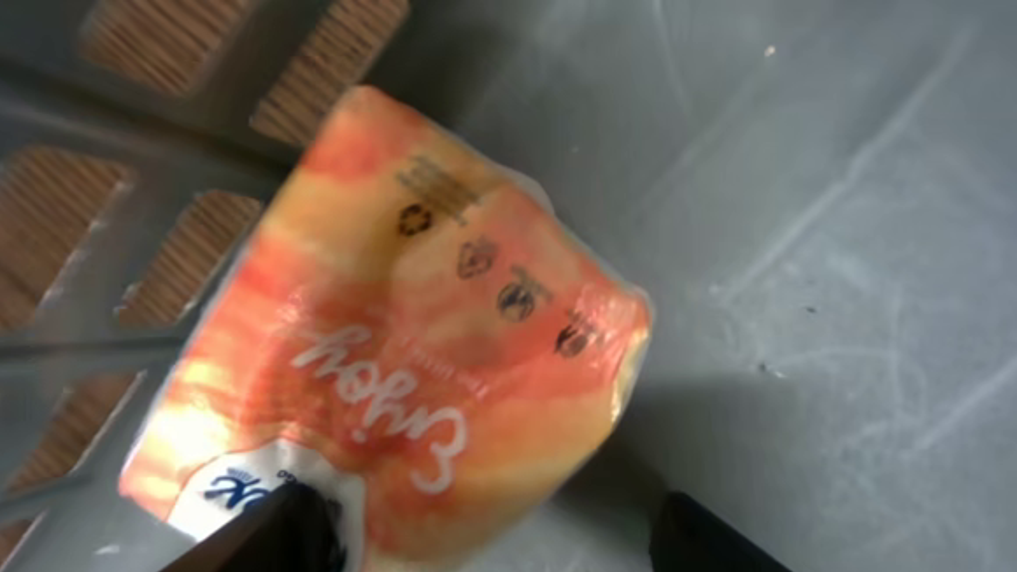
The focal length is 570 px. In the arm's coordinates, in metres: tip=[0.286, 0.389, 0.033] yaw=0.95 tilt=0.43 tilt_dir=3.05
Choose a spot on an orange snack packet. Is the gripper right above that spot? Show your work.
Orange snack packet: pixel (404, 374)
Going straight down, the gripper lands at: (481, 519)
Error right in the image ≈ -0.007 m
Error up in the image ≈ 0.027 m
Image right, in the arm's axes = (cos(yaw), sin(yaw)) = (cos(0.95), sin(0.95)) = (0.582, 0.813)
Image up, in the arm's axes = (-sin(yaw), cos(yaw)) = (-0.813, 0.582)
Move = error right × image right + error up × image up = -0.007 × (0.582, 0.813) + 0.027 × (-0.813, 0.582) = (-0.026, 0.010) m
New position = tip + move = (0.286, 0.389) + (-0.026, 0.010) = (0.260, 0.399) m
Length of the move = √((-0.026)² + 0.010²) = 0.028 m
Lined up (within 0.02 m)? 0.028 ≥ 0.02, so no
